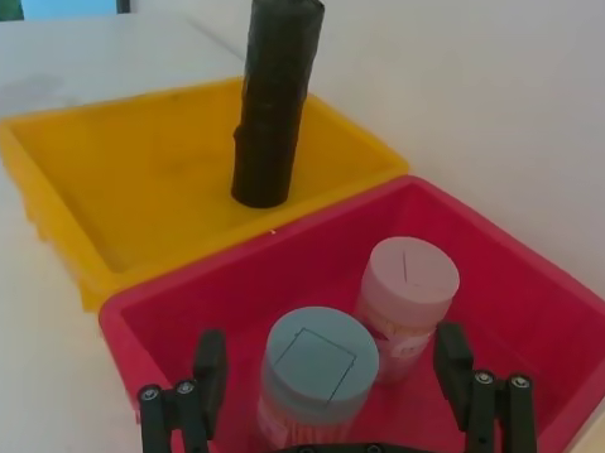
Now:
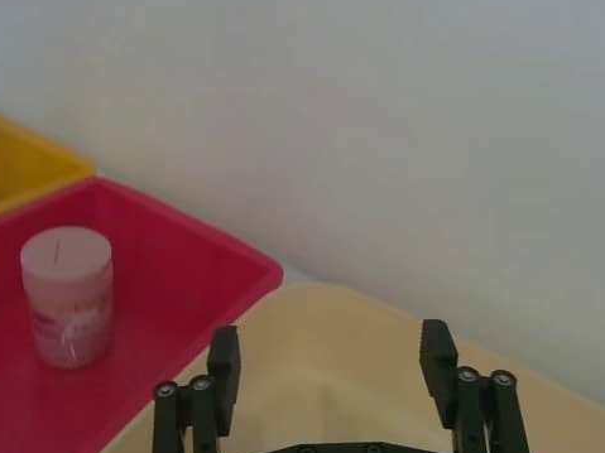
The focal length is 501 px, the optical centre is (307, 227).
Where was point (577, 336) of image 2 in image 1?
out of view
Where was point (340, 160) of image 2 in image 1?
out of view
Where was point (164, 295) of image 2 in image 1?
[460, 318]
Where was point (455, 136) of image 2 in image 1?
out of view
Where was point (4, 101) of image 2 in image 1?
hidden
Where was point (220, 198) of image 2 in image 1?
[518, 214]
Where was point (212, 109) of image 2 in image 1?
[542, 115]
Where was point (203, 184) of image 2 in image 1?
[501, 196]
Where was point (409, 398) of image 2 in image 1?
out of view
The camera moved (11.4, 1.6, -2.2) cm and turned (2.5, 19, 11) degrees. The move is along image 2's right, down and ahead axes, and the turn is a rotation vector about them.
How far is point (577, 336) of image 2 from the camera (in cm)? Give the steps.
Same point in image 1: out of view, so can't triangulate
Depth by eye ≈ 37.7 cm
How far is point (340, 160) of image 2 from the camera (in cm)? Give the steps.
Same point in image 1: out of view, so can't triangulate
Depth by eye ≈ 40.9 cm
